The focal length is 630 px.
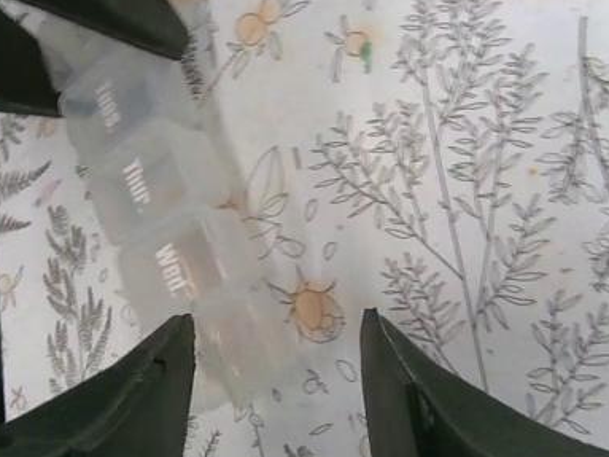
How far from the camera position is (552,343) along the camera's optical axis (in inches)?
7.01

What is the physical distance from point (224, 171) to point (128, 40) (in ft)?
0.20

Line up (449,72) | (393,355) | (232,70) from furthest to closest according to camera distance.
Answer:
(232,70), (449,72), (393,355)

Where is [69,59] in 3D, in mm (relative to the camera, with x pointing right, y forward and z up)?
(-80, 212, 57)

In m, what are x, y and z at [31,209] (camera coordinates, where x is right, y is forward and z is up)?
(-0.119, 0.267, 0.008)

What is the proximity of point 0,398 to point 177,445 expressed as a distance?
188 mm

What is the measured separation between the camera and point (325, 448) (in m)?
0.20

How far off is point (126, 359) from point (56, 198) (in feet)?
0.56

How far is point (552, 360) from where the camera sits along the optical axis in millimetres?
178

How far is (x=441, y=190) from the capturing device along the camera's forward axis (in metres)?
0.20

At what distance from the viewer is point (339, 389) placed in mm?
203

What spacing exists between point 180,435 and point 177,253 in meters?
0.07

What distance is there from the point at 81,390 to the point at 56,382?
177mm

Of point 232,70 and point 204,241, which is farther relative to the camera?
point 232,70

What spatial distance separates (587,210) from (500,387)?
56 millimetres

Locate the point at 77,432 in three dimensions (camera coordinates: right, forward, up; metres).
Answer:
(-0.029, 0.078, -0.026)

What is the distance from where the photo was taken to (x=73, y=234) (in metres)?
0.26

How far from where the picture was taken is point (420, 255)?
0.20m

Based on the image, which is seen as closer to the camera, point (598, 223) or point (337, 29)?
point (598, 223)

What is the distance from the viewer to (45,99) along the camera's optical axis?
0.21 metres

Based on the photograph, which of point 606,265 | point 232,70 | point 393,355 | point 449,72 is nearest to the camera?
point 393,355

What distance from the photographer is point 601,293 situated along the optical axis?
0.570ft

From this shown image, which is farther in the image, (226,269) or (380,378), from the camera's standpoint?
(226,269)
